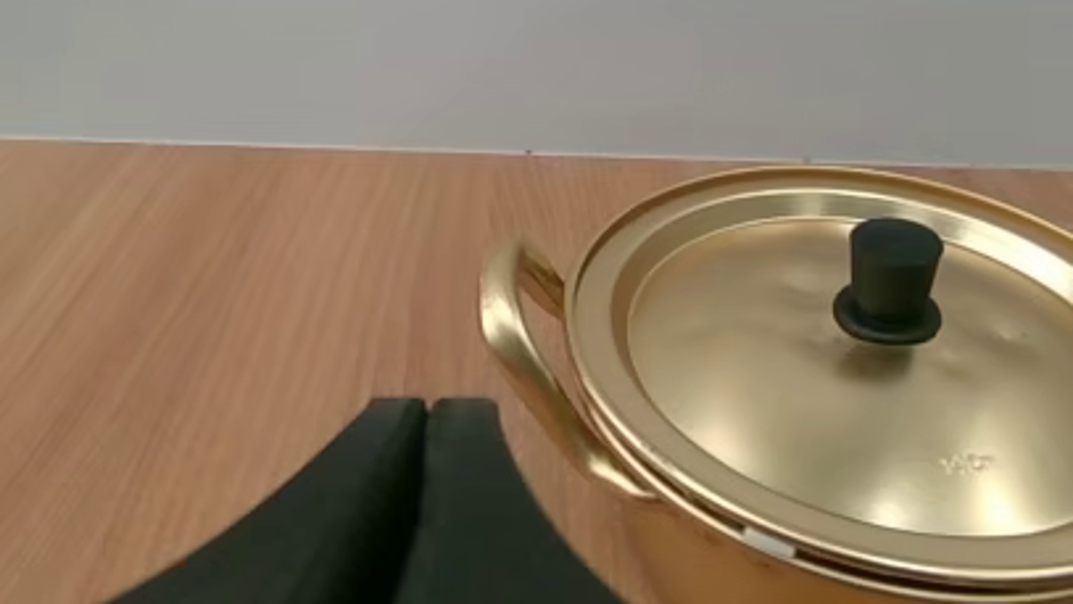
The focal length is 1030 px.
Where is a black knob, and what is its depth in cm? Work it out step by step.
Location: (884, 307)
Edge pixels: (886, 344), (890, 220)
Span in the image = sqrt((890 - 886)**2 + (344 - 220)**2) = 124 px
Actual span ~ 3.2 cm
Distance from the camera = focal length * actual span / span in the image = 1030 * 3.2 / 124 = 26.6 cm
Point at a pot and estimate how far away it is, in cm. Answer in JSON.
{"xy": [897, 423], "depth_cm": 24.4}
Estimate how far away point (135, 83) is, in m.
0.507
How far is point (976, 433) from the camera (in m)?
0.242
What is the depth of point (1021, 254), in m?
0.312
